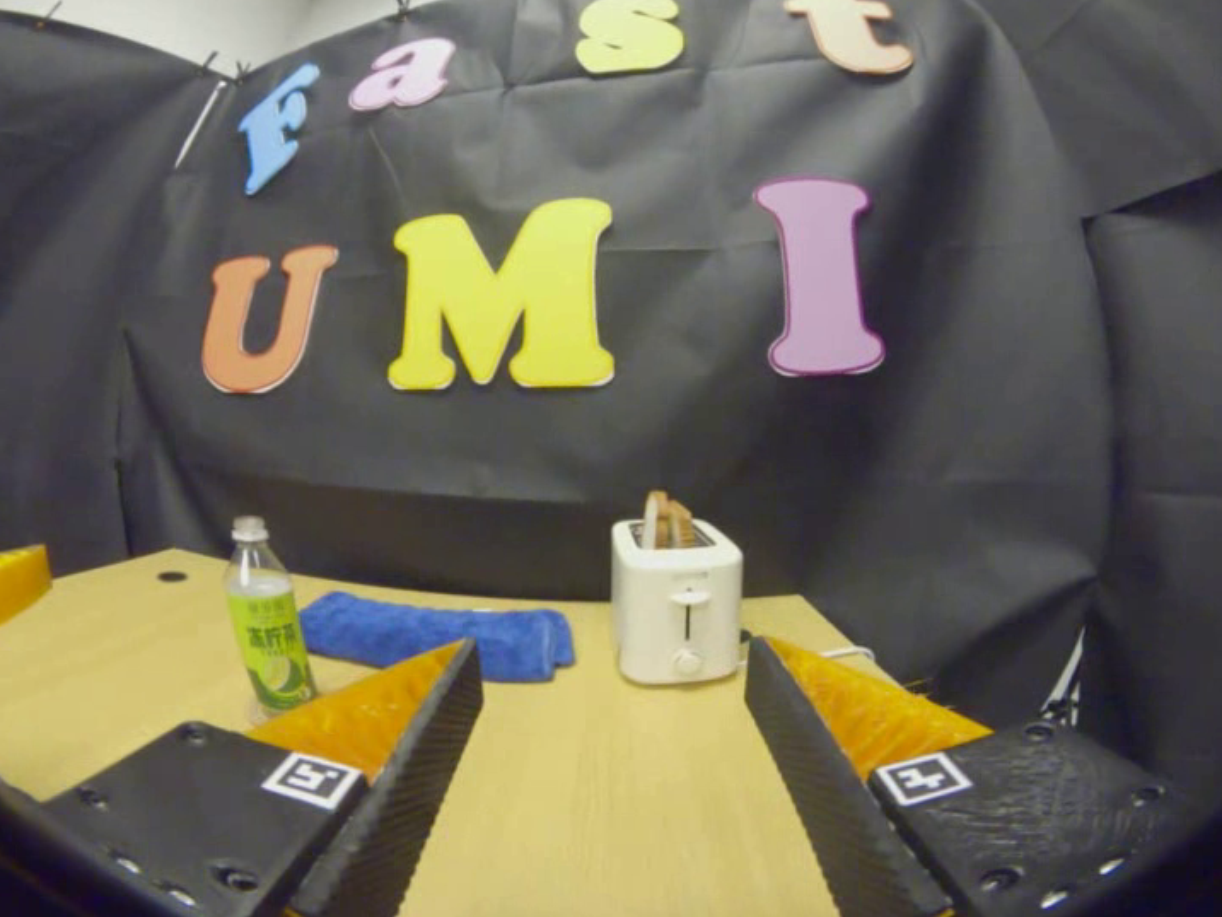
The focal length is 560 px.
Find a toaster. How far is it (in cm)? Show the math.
Pixel: (676, 584)
Opposite edges: (611, 601), (738, 601)
Span in pixels = 738 - 611 = 127 px
Real span ~ 12.2 cm
Distance from the camera = focal length * real span / span in pixels = 560 * 12.2 / 127 = 53.8 cm
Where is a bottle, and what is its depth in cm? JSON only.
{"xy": [260, 584], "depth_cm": 37.7}
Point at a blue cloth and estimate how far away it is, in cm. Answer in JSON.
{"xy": [374, 632], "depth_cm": 63.8}
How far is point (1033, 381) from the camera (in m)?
0.59
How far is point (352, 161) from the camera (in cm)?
84.8
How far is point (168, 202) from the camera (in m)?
0.92
